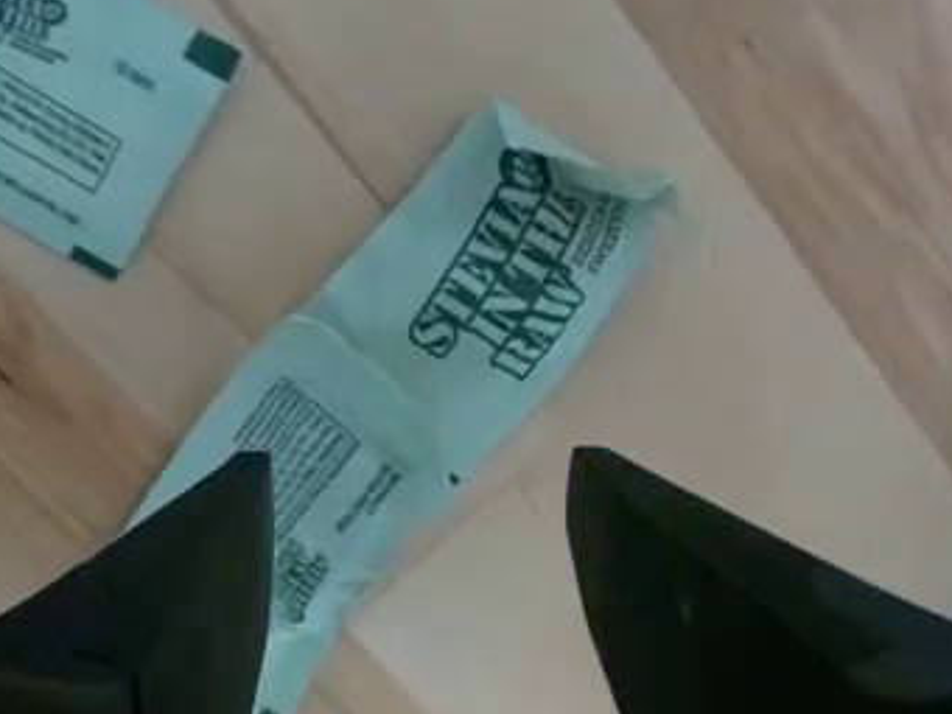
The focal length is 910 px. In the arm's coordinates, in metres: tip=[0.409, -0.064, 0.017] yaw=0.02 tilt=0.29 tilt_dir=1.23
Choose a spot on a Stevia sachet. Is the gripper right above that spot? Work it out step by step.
Stevia sachet: pixel (385, 421)
Going straight down, the gripper lands at: (407, 461)
Offset right in the picture: about -0.003 m
Offset up in the picture: about 0.006 m
Picture right, in the arm's axes = (cos(yaw), sin(yaw)) = (cos(0.02), sin(0.02)) = (1.000, 0.020)
Picture up, in the arm's axes = (-sin(yaw), cos(yaw)) = (-0.020, 1.000)
Move = offset right * picture right + offset up * picture up = -0.003 * (1.000, 0.020) + 0.006 * (-0.020, 1.000) = (-0.003, 0.006) m
Goal = tip + move = (0.409, -0.064) + (-0.003, 0.006) = (0.406, -0.058) m
Distance to move = sqrt((-0.003)^2 + 0.006^2) = 0.007 m
Lined up (within 0.02 m)? 0.007 < 0.02, so yes
